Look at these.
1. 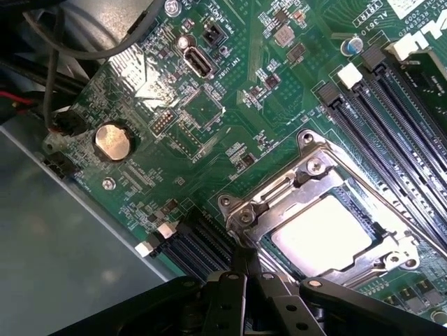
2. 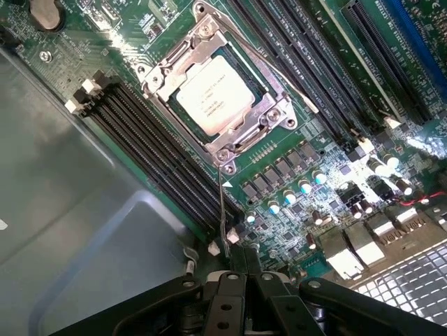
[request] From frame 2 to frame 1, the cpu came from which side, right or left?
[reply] Left.
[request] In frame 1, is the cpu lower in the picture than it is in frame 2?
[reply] Yes.
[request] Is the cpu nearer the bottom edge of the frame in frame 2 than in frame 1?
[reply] No.
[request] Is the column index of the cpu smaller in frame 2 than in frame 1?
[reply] Yes.
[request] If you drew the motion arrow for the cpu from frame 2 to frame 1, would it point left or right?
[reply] Right.
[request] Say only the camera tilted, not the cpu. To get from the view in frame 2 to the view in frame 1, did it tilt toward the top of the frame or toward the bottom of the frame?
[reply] Toward the top of the frame.
